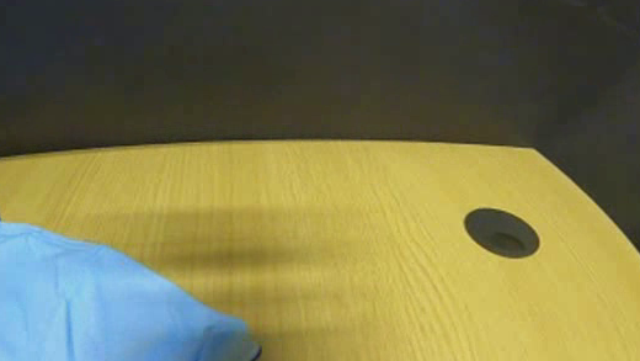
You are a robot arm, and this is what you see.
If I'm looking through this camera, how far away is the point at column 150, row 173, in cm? 26.3
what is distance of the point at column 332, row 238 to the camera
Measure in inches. 8.7
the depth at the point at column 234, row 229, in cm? 21.7
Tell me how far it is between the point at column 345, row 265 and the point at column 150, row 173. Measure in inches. 6.5
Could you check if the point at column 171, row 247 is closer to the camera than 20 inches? Yes.
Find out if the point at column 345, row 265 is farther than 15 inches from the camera No.
